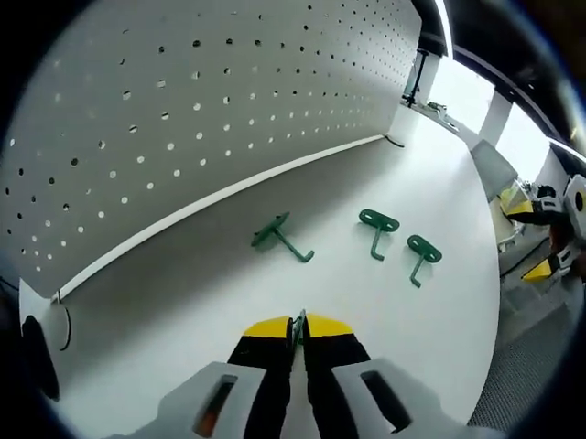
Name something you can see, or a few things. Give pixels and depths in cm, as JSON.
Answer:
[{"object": "pegboard", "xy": [183, 119], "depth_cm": 11.1}]

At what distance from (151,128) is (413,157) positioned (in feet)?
1.550

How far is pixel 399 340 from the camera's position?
118 millimetres

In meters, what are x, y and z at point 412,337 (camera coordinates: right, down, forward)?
(0.098, 0.093, 0.120)

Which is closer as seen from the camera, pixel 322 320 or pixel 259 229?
pixel 322 320

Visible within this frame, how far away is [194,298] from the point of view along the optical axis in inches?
4.82

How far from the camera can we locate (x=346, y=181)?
0.805 ft

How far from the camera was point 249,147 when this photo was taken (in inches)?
7.08

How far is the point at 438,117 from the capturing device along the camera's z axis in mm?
2114

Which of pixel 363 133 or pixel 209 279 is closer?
pixel 209 279

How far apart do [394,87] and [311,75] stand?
0.266 m

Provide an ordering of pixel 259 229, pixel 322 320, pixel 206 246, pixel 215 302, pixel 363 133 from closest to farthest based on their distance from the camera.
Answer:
pixel 322 320 < pixel 215 302 < pixel 206 246 < pixel 259 229 < pixel 363 133

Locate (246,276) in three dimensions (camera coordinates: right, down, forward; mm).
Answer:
(-37, 40, 142)

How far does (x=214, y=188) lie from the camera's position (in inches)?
7.06

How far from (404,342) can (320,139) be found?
0.259 m

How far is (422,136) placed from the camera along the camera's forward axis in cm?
56.9

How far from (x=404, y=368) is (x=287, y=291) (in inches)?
4.55

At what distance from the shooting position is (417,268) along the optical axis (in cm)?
16.4
